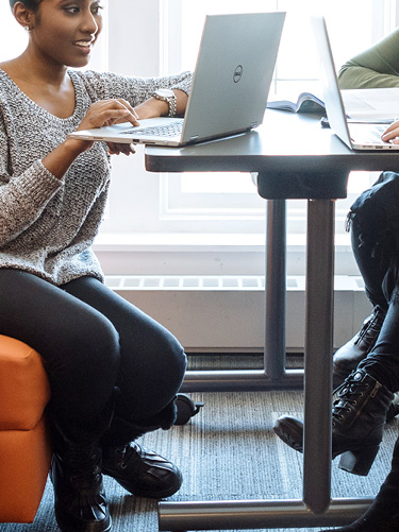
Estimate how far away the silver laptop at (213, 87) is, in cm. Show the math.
Opposite edges: (70, 136), (285, 13)
Physical size: about 42.3 cm
Apparent size = sqrt((285 - 70)^2 + (136 - 13)^2) = 248 px
Focal length: about 940 px
Distance = focal length * physical size / apparent size = 940 * 42.3 / 248 = 160.3 cm
